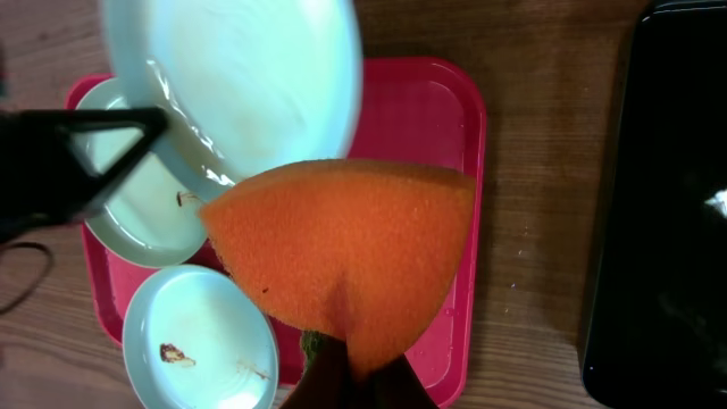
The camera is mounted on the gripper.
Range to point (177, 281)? About 37.6 centimetres.
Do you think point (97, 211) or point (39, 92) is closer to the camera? Point (97, 211).
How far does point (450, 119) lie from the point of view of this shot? About 27.9 centimetres.
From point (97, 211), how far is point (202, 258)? About 14.5 centimetres.
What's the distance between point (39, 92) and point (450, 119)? About 43.3 centimetres.
